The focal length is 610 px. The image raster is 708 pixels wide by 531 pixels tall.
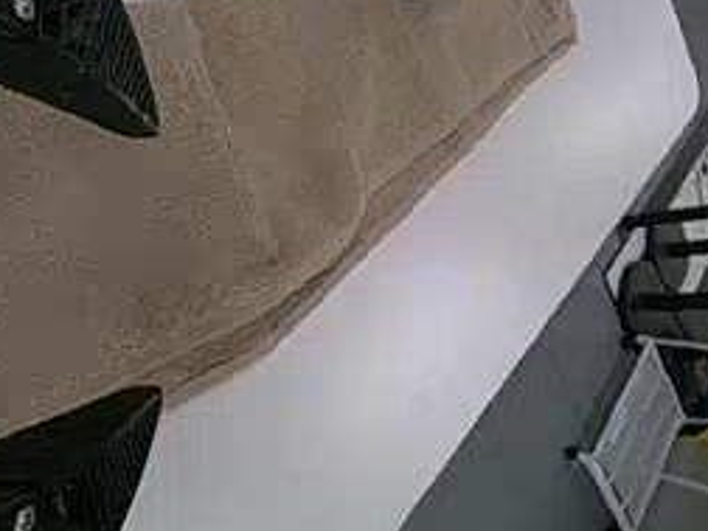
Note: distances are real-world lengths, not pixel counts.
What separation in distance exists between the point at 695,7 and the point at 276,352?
3171mm

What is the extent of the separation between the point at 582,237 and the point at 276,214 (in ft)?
1.07

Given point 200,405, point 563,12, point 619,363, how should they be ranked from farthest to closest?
point 619,363
point 563,12
point 200,405

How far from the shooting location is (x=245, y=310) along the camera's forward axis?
0.31 m

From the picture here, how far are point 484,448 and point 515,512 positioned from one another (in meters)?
0.23

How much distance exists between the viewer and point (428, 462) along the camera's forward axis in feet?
1.33

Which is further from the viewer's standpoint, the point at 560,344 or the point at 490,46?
the point at 560,344

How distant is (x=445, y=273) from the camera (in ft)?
1.42

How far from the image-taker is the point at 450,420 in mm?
421

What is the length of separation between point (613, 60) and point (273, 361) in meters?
0.48

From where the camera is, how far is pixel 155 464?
0.991 feet

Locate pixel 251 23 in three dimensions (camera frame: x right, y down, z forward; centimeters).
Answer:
(-5.4, -12.9, 32.7)

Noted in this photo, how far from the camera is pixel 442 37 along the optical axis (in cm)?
43.2

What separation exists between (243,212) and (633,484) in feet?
6.78

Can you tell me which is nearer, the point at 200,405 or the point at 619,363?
the point at 200,405

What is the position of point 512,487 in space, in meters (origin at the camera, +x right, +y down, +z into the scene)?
(0.447, 0.625, 1.696)

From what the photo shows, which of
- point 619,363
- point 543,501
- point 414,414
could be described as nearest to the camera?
point 414,414

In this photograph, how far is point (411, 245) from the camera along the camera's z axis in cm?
41.5

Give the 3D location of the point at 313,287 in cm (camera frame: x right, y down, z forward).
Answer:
(-2.3, 1.3, 34.9)

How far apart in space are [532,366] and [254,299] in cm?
161.1

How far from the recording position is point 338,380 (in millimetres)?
371

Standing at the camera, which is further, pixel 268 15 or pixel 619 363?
pixel 619 363

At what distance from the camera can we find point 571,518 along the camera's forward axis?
1.85 m
